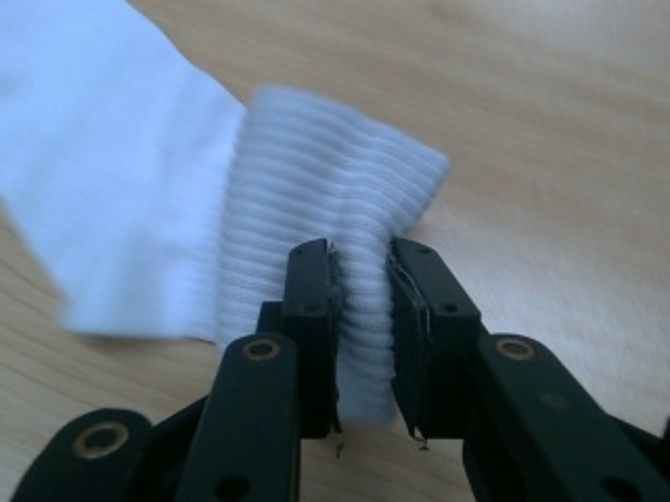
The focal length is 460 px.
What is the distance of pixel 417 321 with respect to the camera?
0.076m

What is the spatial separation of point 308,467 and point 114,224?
0.326ft

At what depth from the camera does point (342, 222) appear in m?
0.104

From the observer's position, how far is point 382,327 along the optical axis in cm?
9.2

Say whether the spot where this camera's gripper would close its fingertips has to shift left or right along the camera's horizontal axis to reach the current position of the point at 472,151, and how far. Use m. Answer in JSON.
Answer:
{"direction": "right", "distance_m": 0.040}

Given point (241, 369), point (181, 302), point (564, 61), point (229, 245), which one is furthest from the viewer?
point (564, 61)

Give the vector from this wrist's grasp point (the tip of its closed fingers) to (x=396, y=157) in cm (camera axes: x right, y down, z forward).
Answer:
(1.0, -2.9, 0.0)

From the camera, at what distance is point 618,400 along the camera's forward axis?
0.128 metres

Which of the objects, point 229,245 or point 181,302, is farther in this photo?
point 181,302

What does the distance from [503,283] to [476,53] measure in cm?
8.2

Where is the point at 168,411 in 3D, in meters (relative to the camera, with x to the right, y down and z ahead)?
(-0.050, 0.048, 0.134)

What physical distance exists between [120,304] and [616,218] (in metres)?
0.157

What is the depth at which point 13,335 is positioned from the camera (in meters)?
0.143

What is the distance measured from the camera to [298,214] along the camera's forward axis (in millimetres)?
108

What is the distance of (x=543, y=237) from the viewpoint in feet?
0.464

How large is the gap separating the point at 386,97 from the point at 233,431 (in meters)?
0.132

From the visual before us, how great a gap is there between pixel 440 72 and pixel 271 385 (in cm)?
13.4

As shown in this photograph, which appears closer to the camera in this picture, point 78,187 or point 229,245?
point 229,245

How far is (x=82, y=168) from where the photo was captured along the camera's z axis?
15.7cm

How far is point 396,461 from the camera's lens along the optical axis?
0.416ft

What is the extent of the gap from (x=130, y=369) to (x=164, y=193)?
0.058 m

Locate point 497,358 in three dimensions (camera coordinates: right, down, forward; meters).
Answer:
(0.024, 0.016, 0.068)

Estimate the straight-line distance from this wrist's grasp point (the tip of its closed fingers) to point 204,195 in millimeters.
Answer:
67

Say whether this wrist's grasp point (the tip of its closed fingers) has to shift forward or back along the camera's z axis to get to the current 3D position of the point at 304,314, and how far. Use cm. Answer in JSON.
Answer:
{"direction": "back", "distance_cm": 3.9}

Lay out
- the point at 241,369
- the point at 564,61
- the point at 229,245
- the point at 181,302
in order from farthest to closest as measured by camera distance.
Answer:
the point at 564,61 → the point at 181,302 → the point at 229,245 → the point at 241,369

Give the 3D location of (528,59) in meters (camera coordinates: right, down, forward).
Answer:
(0.067, -0.066, 0.158)

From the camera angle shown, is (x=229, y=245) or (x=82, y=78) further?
(x=82, y=78)
